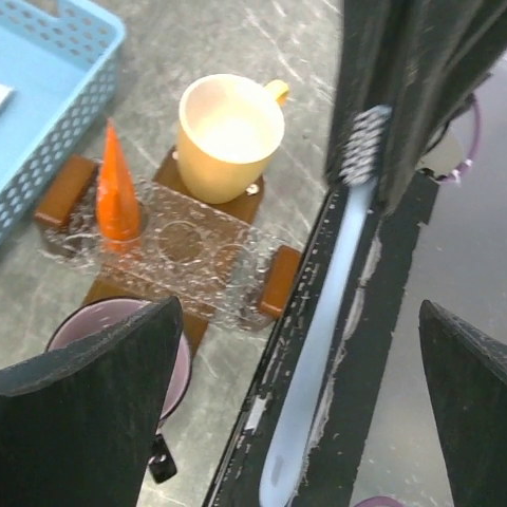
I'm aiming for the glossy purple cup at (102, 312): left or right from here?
Left

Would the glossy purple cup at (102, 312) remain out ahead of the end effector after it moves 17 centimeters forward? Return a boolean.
False

